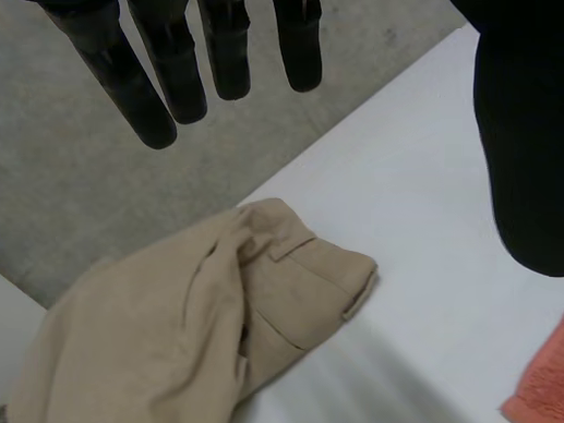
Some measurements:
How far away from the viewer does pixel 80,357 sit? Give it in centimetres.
38.7
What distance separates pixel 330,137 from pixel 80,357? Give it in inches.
21.4
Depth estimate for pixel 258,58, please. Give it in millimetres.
744
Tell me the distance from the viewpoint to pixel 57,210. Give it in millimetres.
708
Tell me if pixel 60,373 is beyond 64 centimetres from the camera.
no
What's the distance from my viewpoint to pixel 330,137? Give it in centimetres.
77.8
